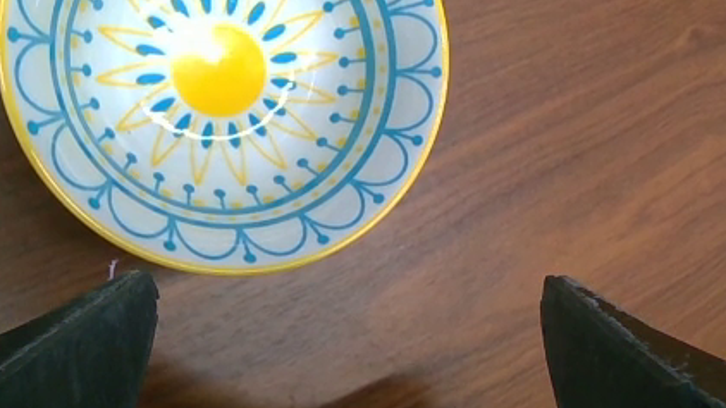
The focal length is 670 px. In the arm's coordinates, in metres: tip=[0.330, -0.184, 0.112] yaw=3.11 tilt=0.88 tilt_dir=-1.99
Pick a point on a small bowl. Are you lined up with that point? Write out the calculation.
Small bowl: at (222, 52)
Where the gripper would land if lowered vertically: (285, 256)
Error right in the picture ~ -0.008 m
Error up in the picture ~ 0.062 m
Picture right, in the arm's axes = (cos(yaw), sin(yaw)) = (cos(3.11), sin(3.11)) = (-1.000, 0.032)
Picture up, in the arm's axes = (-sin(yaw), cos(yaw)) = (-0.032, -1.000)
Move = error right * picture right + error up * picture up = -0.008 * (-1.000, 0.032) + 0.062 * (-0.032, -1.000) = (0.006, -0.062) m
New position = tip + move = (0.330, -0.184) + (0.006, -0.062) = (0.336, -0.246) m
Distance to move = sqrt(0.006**2 + (-0.062)**2) = 0.062 m
Lined up (within 0.02 m)? 0.062 >= 0.02, so no
